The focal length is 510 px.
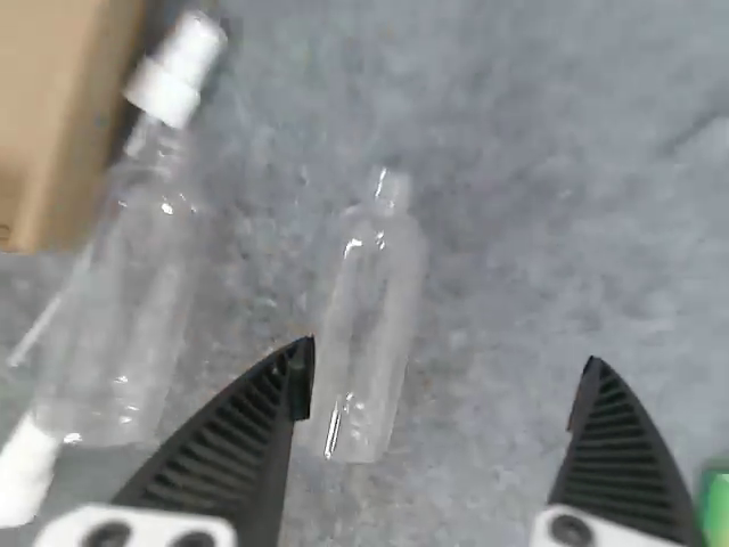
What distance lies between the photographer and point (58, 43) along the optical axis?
19.4 cm

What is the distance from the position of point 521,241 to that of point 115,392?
0.189 meters

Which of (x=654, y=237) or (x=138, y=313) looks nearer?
(x=138, y=313)

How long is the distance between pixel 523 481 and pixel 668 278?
0.419ft

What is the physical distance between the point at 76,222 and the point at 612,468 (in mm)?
188

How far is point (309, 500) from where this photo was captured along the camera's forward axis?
22.8 cm

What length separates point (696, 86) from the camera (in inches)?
10.46

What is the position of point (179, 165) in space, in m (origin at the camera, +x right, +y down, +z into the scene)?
(-0.079, -0.044, 0.207)

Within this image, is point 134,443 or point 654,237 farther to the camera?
point 654,237

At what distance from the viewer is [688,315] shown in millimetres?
272

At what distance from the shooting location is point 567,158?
0.250m

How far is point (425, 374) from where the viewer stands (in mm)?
237

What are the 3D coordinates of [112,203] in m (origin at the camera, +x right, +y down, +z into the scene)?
(-0.103, -0.028, 0.202)

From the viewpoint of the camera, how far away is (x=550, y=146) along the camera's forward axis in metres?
0.248

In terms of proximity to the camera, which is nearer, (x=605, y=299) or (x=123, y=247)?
(x=123, y=247)

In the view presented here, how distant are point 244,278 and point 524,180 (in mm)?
138

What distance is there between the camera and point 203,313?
0.212m

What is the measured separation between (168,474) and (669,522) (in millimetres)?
79

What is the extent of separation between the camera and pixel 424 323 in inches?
9.28

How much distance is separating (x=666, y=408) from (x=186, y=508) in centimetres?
26.8

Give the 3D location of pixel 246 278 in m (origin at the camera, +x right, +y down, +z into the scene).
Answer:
(-0.054, 0.002, 0.215)
